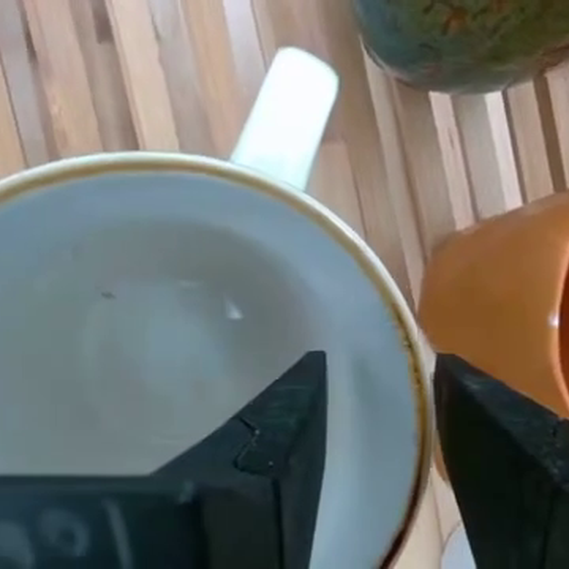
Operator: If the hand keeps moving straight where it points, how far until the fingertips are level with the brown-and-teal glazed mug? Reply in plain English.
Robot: 94 millimetres more.
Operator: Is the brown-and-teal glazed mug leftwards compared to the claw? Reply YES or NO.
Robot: NO.
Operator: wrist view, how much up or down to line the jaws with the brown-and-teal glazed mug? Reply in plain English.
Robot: You need 72 millimetres up.
